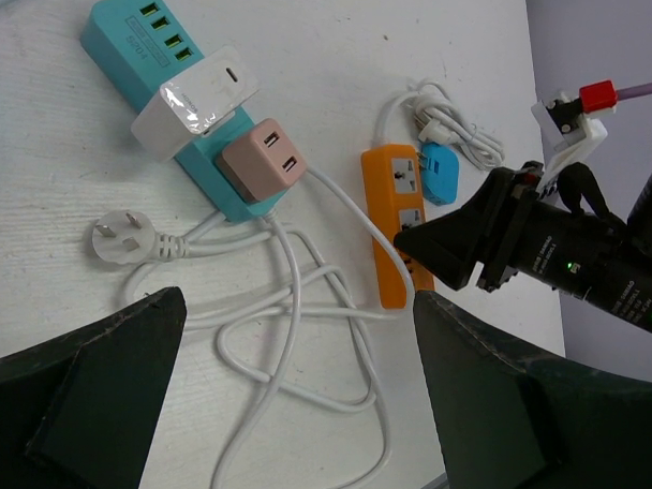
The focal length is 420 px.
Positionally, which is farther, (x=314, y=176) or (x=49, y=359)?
(x=314, y=176)

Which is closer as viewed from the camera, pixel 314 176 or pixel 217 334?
pixel 217 334

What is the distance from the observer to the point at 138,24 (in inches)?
9.93

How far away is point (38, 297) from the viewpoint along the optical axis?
23.1cm

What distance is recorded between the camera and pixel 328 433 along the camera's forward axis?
36.0cm

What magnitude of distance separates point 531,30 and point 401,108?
0.482 metres

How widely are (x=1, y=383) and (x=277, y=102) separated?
32.5 centimetres

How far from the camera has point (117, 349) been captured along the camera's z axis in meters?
0.099

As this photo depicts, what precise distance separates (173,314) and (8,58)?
0.680 ft

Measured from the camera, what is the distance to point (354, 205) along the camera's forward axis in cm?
35.8

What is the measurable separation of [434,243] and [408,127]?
0.587 feet

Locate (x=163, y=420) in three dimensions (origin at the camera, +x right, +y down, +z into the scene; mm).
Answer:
(-107, 116, 270)

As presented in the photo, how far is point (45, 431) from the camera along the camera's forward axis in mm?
72

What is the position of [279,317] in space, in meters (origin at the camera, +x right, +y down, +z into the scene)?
(-0.038, 0.059, 0.338)

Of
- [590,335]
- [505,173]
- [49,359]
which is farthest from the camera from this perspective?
[590,335]

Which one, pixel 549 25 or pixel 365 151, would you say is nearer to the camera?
pixel 365 151

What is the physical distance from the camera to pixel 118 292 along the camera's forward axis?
260 millimetres

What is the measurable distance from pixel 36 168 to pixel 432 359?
0.241m

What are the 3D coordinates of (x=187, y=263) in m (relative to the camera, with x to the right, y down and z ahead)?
(-0.097, 0.013, 0.292)

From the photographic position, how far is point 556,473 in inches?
2.56

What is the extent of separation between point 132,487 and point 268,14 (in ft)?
1.190

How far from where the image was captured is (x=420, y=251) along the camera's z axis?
0.359 m

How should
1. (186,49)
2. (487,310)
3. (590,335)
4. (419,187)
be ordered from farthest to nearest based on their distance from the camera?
1. (590,335)
2. (487,310)
3. (419,187)
4. (186,49)
